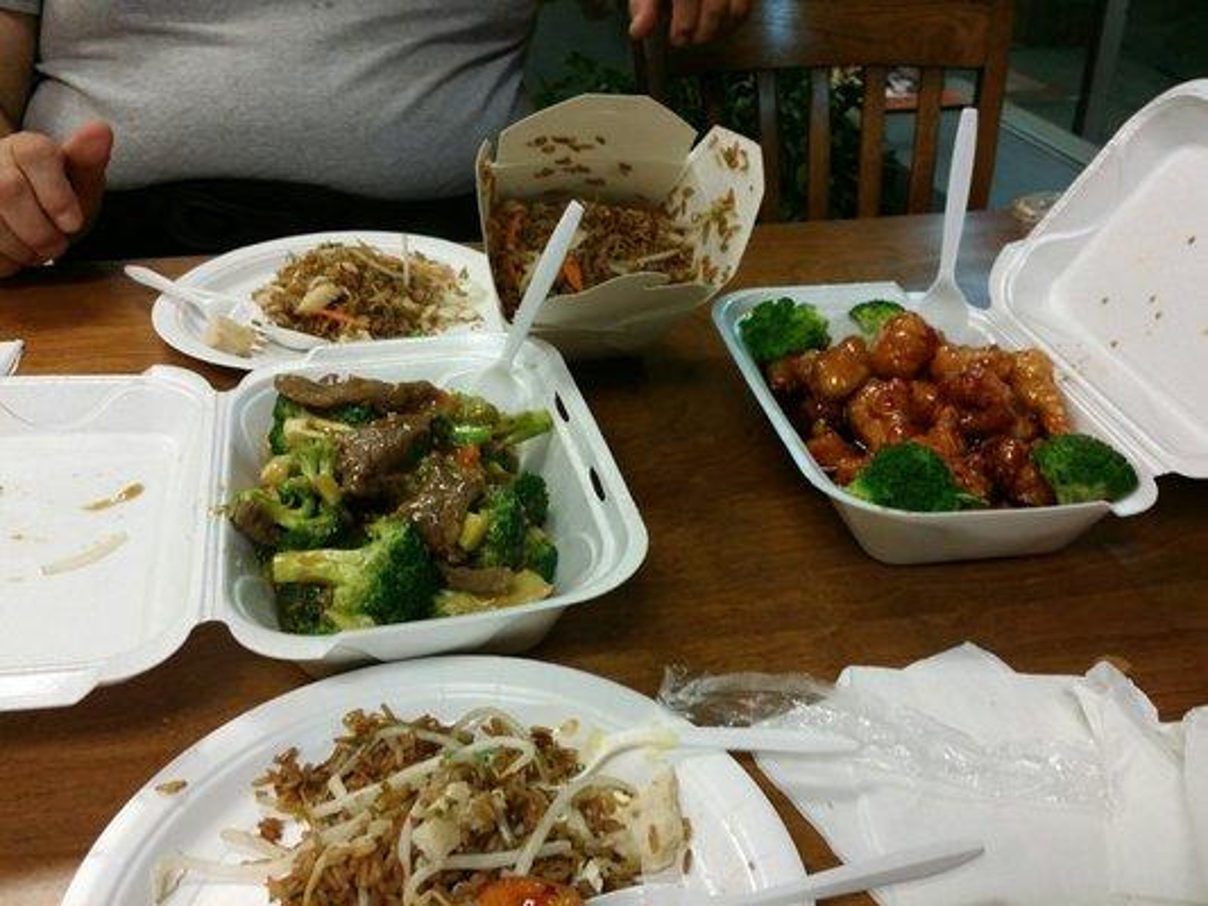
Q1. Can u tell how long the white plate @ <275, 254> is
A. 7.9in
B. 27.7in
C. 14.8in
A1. A

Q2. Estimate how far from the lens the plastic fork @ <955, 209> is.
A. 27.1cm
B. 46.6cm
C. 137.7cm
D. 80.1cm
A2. D

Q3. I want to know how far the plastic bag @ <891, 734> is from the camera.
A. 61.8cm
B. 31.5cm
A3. A

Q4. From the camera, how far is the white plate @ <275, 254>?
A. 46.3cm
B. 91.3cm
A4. B

